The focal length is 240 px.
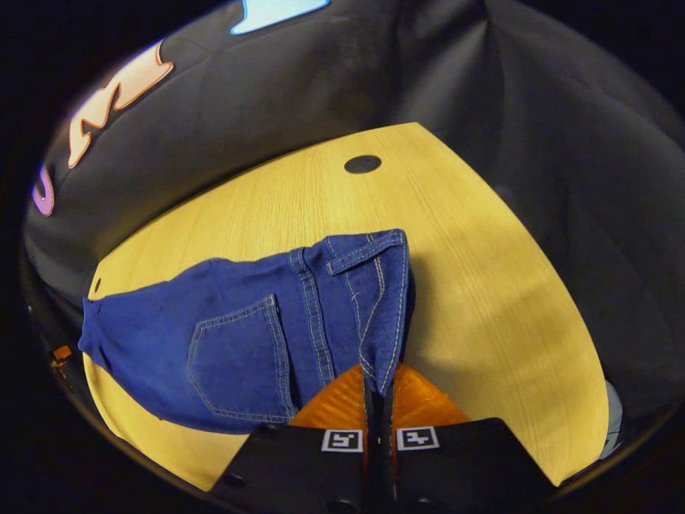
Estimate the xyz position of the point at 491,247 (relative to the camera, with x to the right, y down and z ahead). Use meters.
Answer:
(0.135, -0.011, 0.186)

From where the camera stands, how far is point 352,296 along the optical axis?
187 mm

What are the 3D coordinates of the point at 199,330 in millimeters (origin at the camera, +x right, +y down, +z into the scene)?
(-155, 85, 205)

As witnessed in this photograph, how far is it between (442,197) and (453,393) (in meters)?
0.222

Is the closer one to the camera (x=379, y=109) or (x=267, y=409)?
(x=267, y=409)

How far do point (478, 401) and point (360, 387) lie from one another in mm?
92

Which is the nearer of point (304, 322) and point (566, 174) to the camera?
point (304, 322)

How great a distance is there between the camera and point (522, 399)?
10.1cm

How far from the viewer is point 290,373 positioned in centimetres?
16.0

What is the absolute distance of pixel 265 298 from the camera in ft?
0.687

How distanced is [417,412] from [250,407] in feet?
0.470

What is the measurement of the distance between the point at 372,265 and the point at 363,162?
21.1cm

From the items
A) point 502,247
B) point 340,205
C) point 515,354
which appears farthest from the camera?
point 340,205

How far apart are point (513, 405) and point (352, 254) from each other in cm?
19.0

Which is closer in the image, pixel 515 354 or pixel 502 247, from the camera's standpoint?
pixel 515 354

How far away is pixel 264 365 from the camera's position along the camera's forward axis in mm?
168

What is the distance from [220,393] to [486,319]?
0.237m

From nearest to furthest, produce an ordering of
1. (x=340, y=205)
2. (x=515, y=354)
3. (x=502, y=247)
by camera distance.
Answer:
(x=515, y=354) < (x=502, y=247) < (x=340, y=205)

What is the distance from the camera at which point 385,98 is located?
32.5 centimetres

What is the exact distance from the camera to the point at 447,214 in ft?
0.730

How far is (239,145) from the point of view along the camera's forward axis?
13.78 inches

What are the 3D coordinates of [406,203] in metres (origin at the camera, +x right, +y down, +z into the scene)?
(0.069, -0.068, 0.248)

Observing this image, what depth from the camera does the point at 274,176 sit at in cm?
36.3
